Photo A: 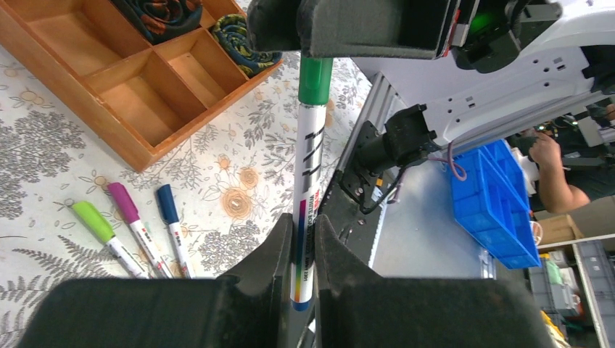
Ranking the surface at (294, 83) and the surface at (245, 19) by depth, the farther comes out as the surface at (294, 83).
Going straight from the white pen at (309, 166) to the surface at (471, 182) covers 31 inches.
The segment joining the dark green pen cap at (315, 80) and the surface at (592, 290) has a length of 168 inches.
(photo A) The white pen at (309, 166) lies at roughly 4 inches from the camera.
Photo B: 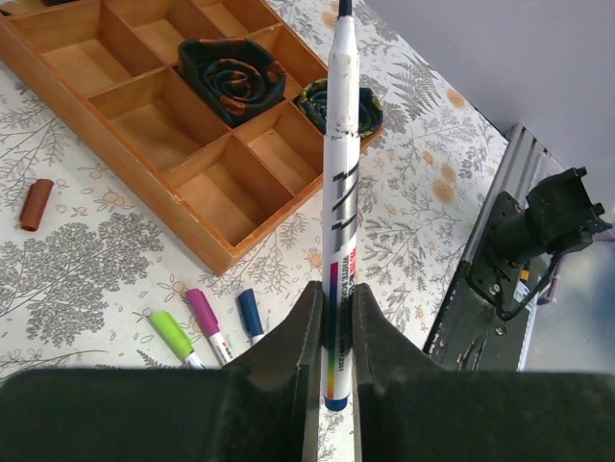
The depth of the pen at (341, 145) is 4 inches.
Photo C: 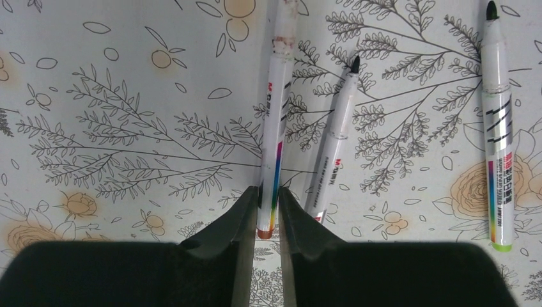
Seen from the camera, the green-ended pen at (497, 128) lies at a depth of 5 inches.
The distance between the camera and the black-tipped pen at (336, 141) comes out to 5 inches.
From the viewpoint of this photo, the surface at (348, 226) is 6 inches away.
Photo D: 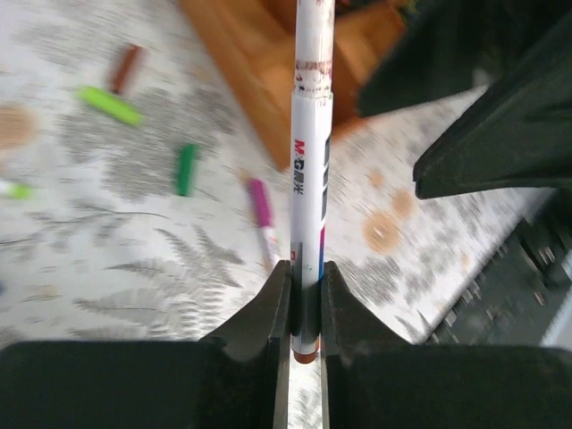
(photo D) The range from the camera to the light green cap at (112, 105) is 12 inches.
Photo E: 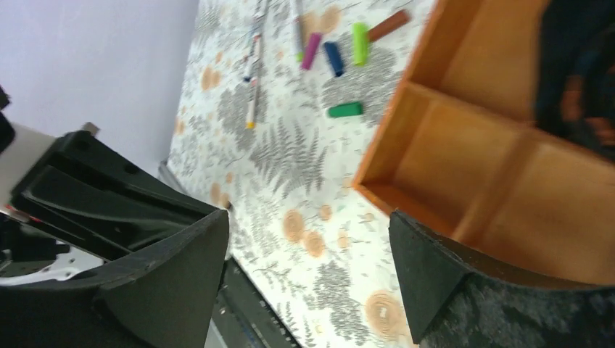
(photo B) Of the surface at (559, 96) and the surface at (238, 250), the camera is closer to the surface at (238, 250).
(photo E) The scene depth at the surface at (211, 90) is 22 inches.
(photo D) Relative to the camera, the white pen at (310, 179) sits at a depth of 4 inches.
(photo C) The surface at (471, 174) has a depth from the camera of 6 inches.
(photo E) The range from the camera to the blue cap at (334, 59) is 13 inches.
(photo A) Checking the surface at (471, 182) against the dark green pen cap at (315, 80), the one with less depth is the dark green pen cap at (315, 80).
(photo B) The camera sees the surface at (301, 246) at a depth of 17 inches.
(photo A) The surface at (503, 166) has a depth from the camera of 43 inches.
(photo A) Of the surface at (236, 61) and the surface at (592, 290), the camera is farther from the surface at (592, 290).
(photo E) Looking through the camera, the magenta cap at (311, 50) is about 14 inches away.
